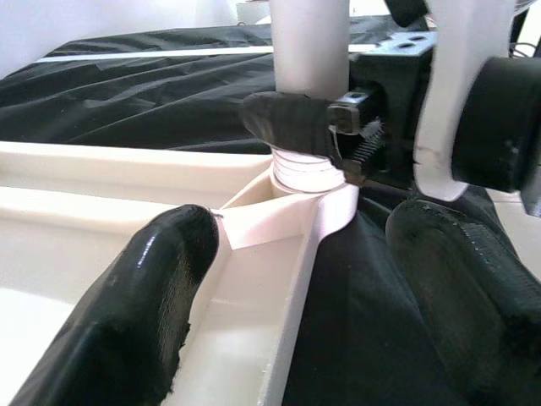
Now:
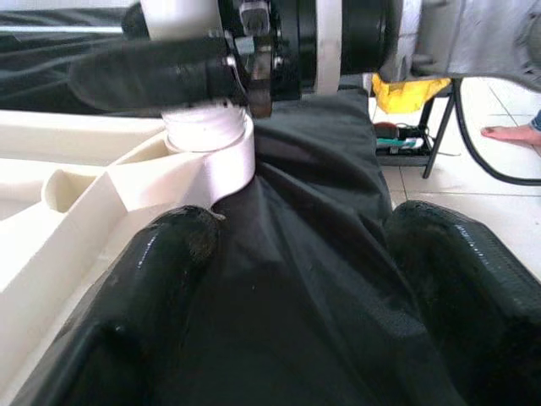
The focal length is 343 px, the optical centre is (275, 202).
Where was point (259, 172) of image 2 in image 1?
[359, 207]
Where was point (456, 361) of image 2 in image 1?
on the gripper
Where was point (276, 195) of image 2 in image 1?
[382, 233]
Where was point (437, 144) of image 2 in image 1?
hidden
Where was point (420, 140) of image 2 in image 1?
hidden
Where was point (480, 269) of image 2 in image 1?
on the gripper
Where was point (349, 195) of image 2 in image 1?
hidden
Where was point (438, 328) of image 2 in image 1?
on the gripper
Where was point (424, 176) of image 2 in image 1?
hidden
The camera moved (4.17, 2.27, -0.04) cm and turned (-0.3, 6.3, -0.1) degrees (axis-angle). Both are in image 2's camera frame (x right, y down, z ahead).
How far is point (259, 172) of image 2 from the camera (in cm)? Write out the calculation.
Match in image 1: (359, 207)
Lens distortion: small
Without the rotation = (359, 207) rotated by (0.3, -6.3, 0.1) degrees = (320, 205)
Shift in x = 320 - 259 = 61 px
Pixels from centre = 320 - 275 = 45 px
Depth = (focal length * move right - pixels from centre * move ahead) / shift = (343 * 4.17 - 45 * (-0.04)) / 61 = (1430.31 - (-1.8)) / 61 = 1432.11 / 61 = 23.5 cm
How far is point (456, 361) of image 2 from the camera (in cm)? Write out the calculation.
Match in image 1: it moves with the camera, so can't triangulate
Depth by eye ≈ 6.8 cm
